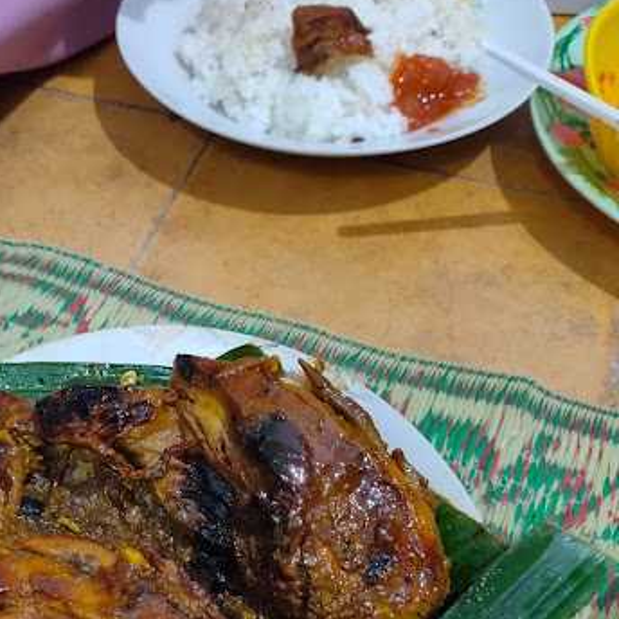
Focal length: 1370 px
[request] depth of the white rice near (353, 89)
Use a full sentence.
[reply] The white rice near (353, 89) is at a depth of 70.1 cm.
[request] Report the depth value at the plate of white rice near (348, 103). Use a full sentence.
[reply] The z-distance from the camera to the plate of white rice near (348, 103) is 69.8 cm.
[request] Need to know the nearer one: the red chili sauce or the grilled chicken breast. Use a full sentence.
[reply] Of the red chili sauce and the grilled chicken breast, nearest the camera position is the grilled chicken breast.
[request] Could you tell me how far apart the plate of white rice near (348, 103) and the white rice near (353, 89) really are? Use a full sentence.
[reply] Between the plate of white rice near (348, 103) and the white rice near (353, 89), the distance is 0.9 cm.
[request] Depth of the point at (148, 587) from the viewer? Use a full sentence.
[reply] From the lens, the point at (148, 587) is about 43.8 cm away.
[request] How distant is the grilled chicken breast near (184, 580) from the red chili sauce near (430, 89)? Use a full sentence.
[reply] The straight-line distance between the red chili sauce near (430, 89) and the grilled chicken breast near (184, 580) is 37.5 cm.
